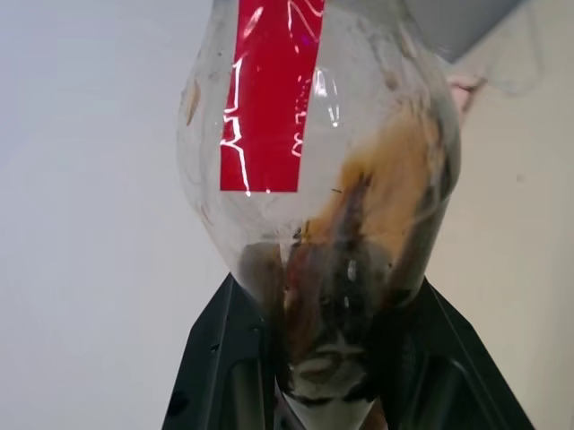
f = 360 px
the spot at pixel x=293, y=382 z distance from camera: 3 inches
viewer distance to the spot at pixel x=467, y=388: 2 inches
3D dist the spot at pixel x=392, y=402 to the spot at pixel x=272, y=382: 1 inch
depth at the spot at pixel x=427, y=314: 3 inches
